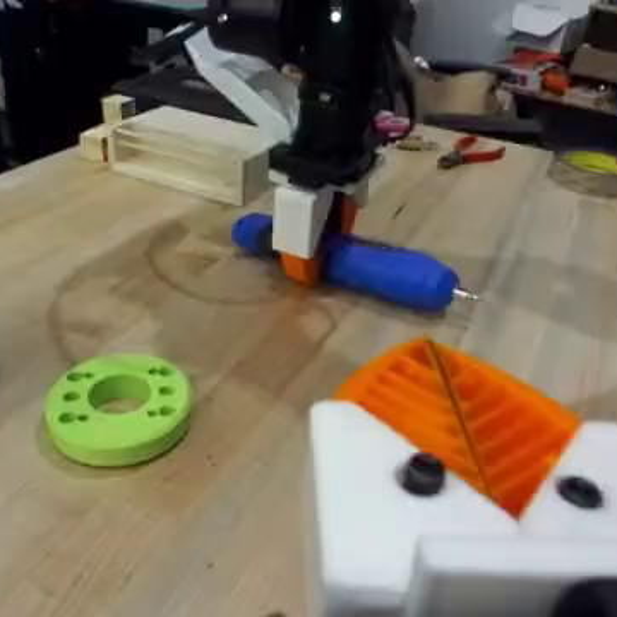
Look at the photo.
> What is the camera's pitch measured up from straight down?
57°
